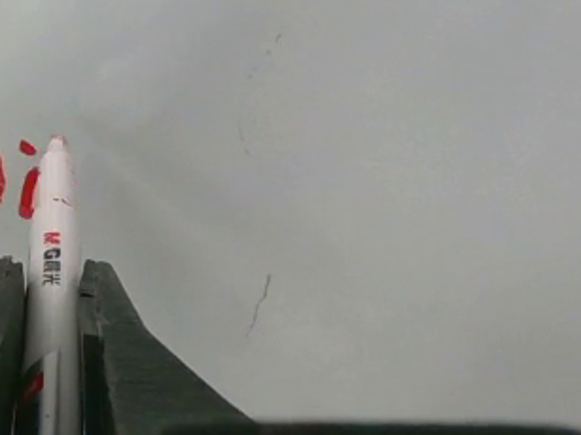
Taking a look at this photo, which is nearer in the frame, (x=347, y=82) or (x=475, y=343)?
(x=347, y=82)

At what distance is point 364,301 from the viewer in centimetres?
21.7

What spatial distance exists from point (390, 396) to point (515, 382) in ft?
0.100

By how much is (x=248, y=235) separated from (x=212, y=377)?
0.049m

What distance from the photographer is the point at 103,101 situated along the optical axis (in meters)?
0.192

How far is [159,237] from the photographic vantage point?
210 millimetres

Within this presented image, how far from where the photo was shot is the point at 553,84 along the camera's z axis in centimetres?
18.7

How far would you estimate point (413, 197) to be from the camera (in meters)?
0.202

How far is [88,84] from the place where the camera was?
189mm

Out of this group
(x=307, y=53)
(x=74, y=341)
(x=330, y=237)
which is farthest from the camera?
(x=330, y=237)

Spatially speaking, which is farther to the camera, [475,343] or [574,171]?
[475,343]

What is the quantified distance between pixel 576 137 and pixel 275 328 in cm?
8.5

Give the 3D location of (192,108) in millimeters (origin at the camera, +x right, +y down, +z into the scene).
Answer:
(-23, -26, 192)

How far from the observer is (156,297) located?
0.221 meters

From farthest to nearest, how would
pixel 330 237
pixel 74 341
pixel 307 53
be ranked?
pixel 330 237, pixel 307 53, pixel 74 341

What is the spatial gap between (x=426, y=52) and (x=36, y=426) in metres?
0.117

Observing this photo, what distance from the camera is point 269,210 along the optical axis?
0.673 ft

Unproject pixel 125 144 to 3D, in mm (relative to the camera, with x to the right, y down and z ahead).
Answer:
(-40, -18, 197)

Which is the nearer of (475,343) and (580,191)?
(580,191)

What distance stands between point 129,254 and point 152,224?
12 millimetres

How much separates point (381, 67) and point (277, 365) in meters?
0.089

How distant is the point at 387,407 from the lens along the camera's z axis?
0.770 ft

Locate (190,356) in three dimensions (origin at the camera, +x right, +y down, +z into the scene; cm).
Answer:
(-2.8, 3.9, 23.1)
